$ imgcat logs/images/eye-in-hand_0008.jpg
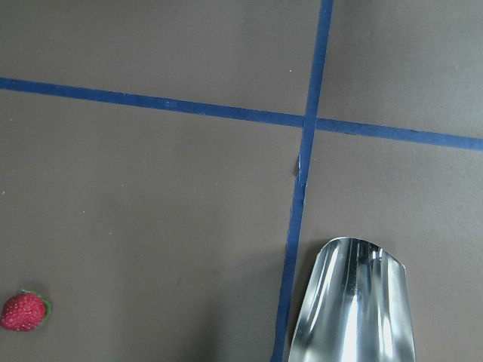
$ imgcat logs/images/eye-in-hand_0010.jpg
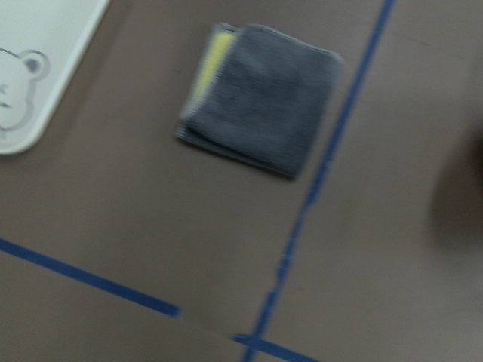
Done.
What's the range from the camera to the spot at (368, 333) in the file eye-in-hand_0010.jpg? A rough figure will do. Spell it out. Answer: Thirty-one centimetres.
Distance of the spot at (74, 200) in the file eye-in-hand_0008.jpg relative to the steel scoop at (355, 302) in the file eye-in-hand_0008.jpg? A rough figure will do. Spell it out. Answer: Twenty-five centimetres.
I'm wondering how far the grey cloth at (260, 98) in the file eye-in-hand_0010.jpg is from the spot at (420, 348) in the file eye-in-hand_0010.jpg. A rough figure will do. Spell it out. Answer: Twenty-seven centimetres.
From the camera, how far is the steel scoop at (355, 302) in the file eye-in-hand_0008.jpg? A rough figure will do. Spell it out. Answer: Twenty-nine centimetres.
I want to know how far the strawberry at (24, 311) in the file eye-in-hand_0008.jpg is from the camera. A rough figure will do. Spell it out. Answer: Twenty-nine centimetres.
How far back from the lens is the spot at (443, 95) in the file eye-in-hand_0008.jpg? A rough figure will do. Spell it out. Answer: Twenty-nine centimetres.
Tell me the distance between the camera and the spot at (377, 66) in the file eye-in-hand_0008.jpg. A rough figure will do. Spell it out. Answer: Twenty-nine centimetres.
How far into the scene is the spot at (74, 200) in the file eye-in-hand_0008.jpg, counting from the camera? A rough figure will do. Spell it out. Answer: Thirty centimetres.
